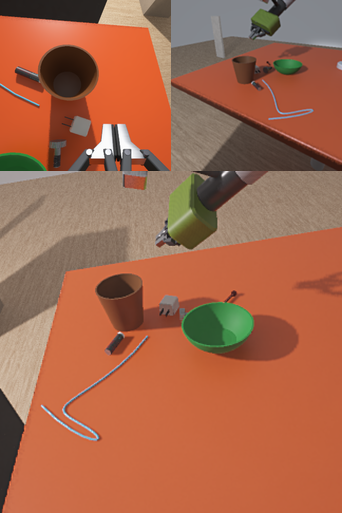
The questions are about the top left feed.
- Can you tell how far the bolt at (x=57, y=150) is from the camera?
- 22.4 cm.
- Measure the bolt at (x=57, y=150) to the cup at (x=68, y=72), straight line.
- 15.1 cm.
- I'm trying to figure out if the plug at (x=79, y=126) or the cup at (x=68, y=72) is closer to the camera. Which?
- The plug.
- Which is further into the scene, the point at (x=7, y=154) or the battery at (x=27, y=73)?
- The battery at (x=27, y=73).
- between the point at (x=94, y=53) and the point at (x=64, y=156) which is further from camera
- The point at (x=94, y=53).
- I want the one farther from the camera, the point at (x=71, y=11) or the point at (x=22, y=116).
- The point at (x=71, y=11).
